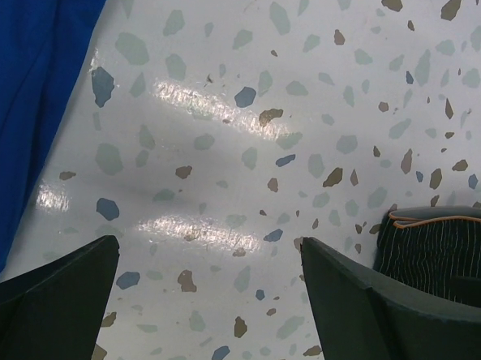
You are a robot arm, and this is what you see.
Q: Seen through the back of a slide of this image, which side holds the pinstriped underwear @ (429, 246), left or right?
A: left
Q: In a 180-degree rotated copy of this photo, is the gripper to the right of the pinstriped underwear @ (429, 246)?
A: yes
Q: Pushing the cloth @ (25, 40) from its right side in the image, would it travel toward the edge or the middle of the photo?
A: the edge
